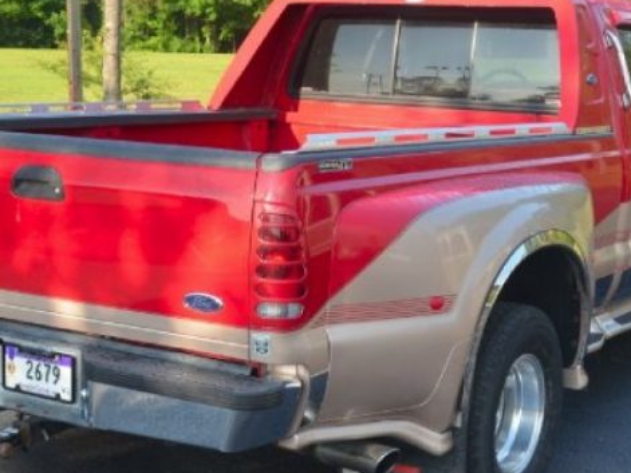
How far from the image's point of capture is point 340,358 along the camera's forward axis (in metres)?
3.74

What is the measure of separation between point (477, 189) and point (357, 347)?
851 millimetres

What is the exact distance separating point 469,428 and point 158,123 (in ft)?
7.46

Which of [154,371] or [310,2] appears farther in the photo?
[310,2]

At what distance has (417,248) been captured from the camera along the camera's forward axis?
12.9 feet

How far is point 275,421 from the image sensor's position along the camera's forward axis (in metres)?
3.54

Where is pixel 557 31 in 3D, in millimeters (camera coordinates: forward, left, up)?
(5612, -1135, 959)

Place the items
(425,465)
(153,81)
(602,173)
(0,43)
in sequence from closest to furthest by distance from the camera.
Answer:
(425,465), (602,173), (153,81), (0,43)

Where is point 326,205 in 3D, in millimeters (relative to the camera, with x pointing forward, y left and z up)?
(3625, -33, 93)

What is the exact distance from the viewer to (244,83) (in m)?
6.37

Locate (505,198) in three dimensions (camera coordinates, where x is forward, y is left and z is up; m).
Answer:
(4.37, -0.69, 0.14)

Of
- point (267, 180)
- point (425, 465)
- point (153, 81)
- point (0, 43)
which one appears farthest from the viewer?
point (0, 43)

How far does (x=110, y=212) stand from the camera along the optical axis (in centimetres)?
379

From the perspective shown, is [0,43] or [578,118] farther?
[0,43]

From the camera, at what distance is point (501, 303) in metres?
4.53

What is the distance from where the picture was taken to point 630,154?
5692mm

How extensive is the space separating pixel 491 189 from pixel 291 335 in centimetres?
115

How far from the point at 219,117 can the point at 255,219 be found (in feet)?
8.59

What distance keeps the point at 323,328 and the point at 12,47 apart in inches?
2991

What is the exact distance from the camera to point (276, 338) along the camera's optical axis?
3.56 meters

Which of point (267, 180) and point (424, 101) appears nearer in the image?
point (267, 180)

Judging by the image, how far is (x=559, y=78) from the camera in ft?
18.5

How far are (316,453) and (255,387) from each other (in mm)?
467
